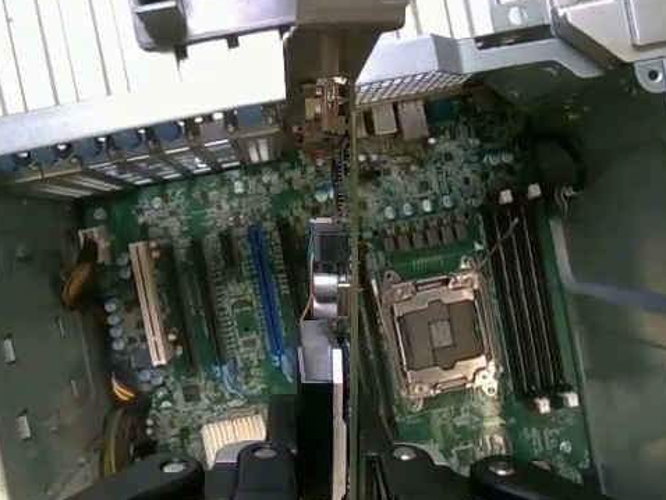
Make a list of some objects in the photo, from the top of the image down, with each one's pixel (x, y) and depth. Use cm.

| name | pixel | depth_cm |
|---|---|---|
| green motherboard | [229, 248] | 38.1 |
| blue PCIe slot | [259, 255] | 38.1 |
| black RAM slot | [293, 255] | 38.4 |
| black RAM slot | [198, 256] | 38.4 |
| black RAM slot | [169, 256] | 38.4 |
| black RAM slot | [516, 284] | 38.8 |
| black RAM slot | [534, 297] | 38.8 |
| silver CPU socket | [440, 334] | 38.8 |
| black RAM slot | [520, 373] | 38.8 |
| black RAM slot | [560, 380] | 38.8 |

